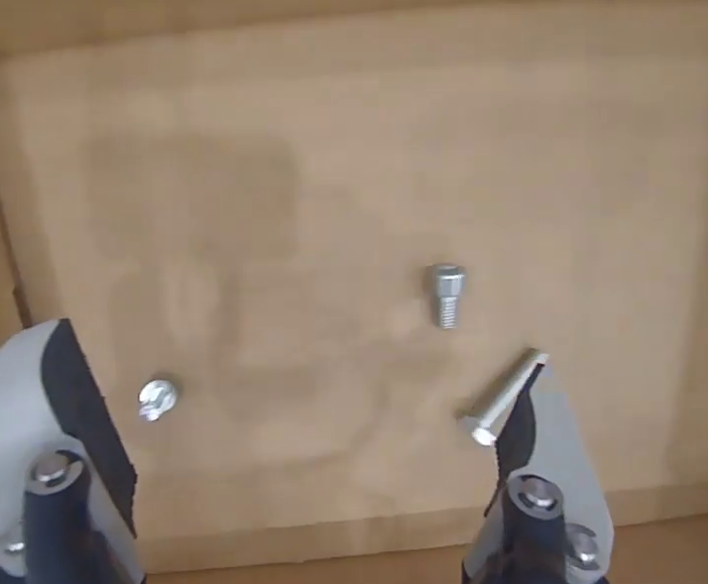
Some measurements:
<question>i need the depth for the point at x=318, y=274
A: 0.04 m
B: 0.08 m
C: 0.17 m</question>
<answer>C</answer>
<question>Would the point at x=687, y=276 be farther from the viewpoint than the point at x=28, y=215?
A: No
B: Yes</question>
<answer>B</answer>
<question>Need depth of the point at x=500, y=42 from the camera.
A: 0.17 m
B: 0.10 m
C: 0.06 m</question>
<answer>A</answer>
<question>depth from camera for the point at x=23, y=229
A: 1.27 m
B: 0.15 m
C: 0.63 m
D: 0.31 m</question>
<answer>B</answer>
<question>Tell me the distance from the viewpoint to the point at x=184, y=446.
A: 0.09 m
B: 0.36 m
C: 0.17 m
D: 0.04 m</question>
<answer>C</answer>
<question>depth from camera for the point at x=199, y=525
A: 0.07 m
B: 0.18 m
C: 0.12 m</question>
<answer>B</answer>
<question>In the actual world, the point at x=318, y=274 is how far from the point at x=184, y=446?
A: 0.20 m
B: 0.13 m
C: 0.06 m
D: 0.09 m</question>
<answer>D</answer>
